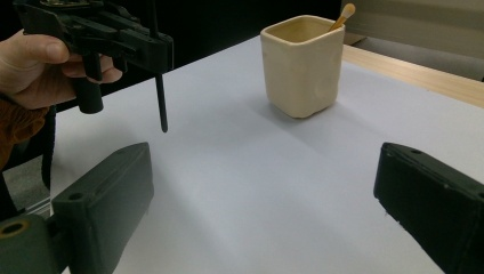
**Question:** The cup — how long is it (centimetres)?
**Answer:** Around 14 cm

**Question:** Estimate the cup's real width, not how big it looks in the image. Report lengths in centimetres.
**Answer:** Around 10 cm

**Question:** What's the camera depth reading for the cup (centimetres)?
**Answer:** Around 27 cm

